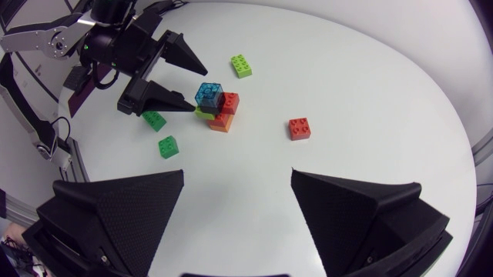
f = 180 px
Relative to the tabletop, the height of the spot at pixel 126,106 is 158 mm.
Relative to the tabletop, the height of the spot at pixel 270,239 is 0 mm.
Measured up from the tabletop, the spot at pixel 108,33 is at 229 mm.
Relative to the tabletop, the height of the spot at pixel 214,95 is 94 mm.
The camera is 273 mm above the tabletop.
